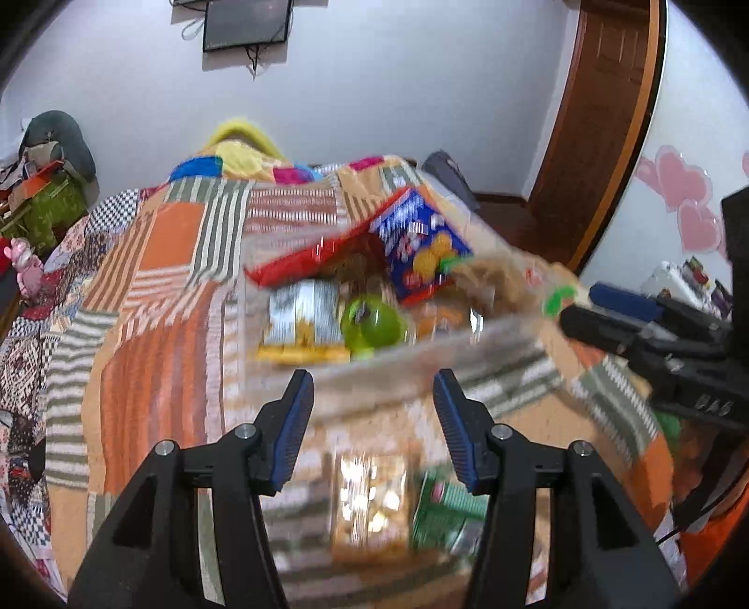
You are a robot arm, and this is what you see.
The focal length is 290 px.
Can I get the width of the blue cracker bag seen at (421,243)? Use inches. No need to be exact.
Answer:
Approximately 3 in.
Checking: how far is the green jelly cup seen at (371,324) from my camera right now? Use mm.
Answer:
It's about 198 mm away.
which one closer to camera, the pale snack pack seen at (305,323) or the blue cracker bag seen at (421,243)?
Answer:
The pale snack pack is closer.
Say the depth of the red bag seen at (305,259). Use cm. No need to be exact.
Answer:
Looks like 21 cm.
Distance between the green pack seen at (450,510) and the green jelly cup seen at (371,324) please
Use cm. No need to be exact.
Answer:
About 14 cm, straight-line.
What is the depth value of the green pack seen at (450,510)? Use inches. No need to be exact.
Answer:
Somewhere near 6 in.
